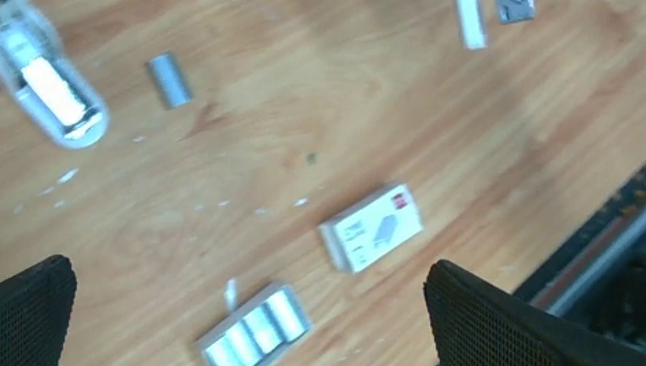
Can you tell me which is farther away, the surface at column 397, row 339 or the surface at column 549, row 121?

The surface at column 549, row 121.

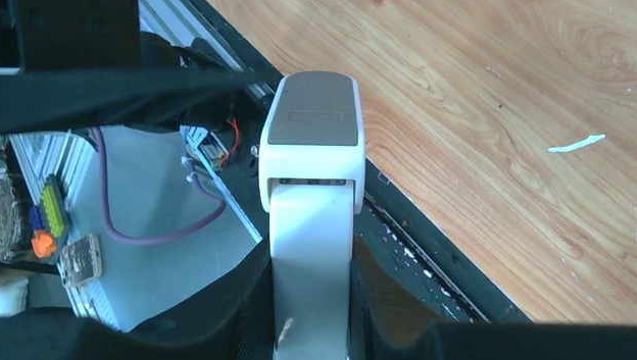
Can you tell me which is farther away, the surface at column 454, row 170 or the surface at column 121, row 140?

The surface at column 121, row 140.

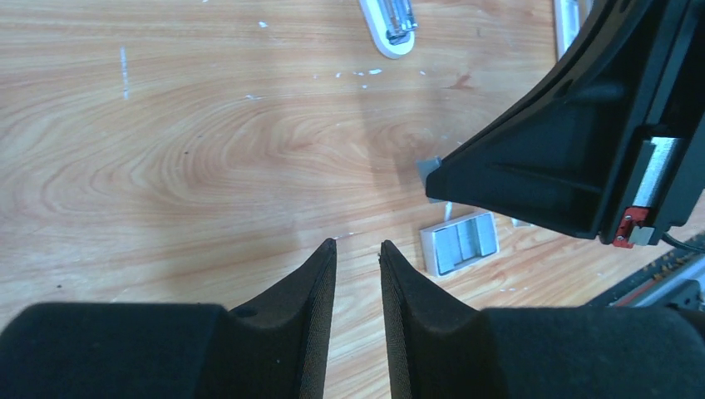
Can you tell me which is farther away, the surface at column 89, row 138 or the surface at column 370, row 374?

The surface at column 370, row 374.

